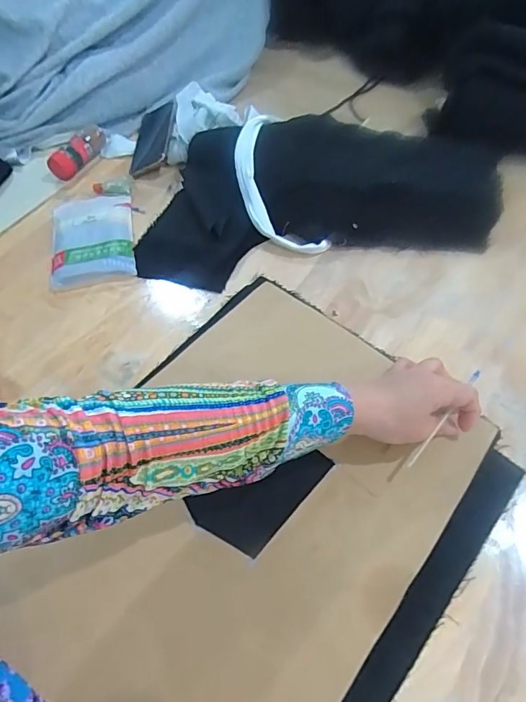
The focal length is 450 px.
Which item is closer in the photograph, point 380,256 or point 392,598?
point 392,598

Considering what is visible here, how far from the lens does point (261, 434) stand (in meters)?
0.346

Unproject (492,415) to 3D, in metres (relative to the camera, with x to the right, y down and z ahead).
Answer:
(0.225, 0.063, 0.442)

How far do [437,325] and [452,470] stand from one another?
0.174 metres

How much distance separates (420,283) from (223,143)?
35.5 centimetres

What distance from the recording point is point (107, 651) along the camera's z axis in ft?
1.145

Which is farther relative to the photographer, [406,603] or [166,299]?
[166,299]

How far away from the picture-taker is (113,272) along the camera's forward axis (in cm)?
59.4

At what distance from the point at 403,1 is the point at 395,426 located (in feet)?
2.676

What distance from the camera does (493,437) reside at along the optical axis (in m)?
0.427

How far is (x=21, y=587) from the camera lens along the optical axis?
0.368 m

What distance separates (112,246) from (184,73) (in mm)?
461

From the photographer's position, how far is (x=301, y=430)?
360 mm

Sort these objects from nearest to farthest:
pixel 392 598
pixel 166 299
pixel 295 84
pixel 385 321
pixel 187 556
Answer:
pixel 392 598 < pixel 187 556 < pixel 385 321 < pixel 166 299 < pixel 295 84

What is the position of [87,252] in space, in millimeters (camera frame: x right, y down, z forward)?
(-235, -132, 604)

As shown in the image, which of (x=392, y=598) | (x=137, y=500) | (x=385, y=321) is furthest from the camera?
(x=385, y=321)

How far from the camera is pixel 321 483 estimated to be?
40.8 centimetres

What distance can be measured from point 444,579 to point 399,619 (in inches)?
1.97

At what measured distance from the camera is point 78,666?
0.343 meters

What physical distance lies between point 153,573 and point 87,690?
0.287ft

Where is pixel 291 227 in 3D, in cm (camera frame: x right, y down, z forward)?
(3.8, -16.4, 59.9)

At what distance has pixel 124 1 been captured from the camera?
779 mm

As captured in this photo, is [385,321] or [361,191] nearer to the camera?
[385,321]
